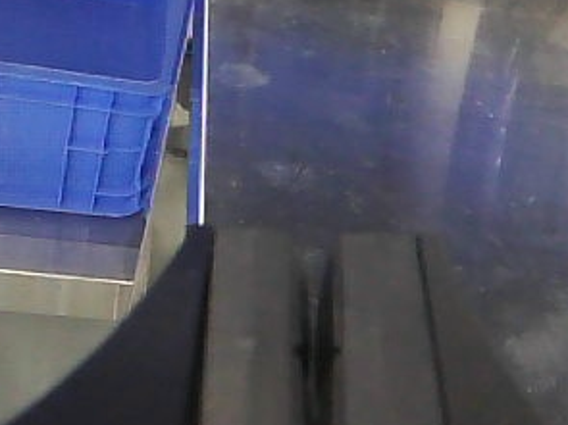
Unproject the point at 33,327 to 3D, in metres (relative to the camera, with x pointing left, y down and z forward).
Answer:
(0.319, 0.146, 1.253)

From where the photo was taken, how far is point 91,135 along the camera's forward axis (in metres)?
0.781

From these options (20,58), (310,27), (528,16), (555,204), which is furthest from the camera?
(20,58)

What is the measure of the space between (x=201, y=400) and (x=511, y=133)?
0.374 m

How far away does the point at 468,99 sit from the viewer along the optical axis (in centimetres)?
45.2

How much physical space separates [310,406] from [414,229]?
29.8 centimetres

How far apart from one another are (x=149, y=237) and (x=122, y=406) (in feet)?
2.578

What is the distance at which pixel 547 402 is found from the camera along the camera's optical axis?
1.144ft

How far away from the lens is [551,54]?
0.492m

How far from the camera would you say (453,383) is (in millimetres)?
93

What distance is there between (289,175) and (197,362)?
0.299 metres

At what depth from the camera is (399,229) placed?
0.385 m

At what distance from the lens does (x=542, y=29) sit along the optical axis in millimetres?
505

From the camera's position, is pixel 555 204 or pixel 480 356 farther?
pixel 555 204

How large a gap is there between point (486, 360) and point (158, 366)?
32 mm

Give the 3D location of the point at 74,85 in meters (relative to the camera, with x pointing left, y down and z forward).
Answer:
(0.162, -0.098, 0.734)

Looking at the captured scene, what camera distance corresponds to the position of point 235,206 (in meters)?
0.376

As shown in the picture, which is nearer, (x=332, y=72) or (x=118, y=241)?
(x=332, y=72)

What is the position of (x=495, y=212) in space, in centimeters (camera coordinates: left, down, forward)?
(-9.0, 0.0, 40.6)

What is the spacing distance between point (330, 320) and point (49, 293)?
74.5 cm

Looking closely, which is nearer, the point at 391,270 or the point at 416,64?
the point at 391,270

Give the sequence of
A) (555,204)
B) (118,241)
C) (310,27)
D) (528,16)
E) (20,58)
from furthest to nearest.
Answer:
(20,58) → (118,241) → (528,16) → (310,27) → (555,204)

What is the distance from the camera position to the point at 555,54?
493mm
